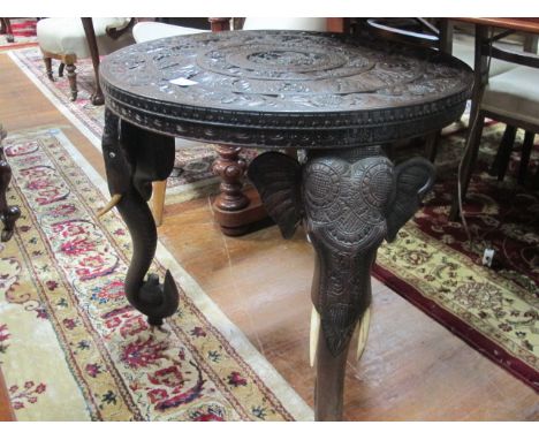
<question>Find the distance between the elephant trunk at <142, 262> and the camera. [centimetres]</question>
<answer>Its depth is about 182.4 cm.</answer>
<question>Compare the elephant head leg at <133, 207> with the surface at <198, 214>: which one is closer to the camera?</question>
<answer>The elephant head leg at <133, 207> is closer.</answer>
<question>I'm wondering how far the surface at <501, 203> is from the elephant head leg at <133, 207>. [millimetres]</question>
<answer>Looks like 1340 mm.</answer>
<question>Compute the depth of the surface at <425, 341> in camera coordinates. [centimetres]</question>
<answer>It's roughly 192.5 cm from the lens.</answer>
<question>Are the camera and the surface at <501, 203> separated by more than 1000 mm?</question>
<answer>yep</answer>
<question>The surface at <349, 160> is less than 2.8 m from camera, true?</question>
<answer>yep</answer>
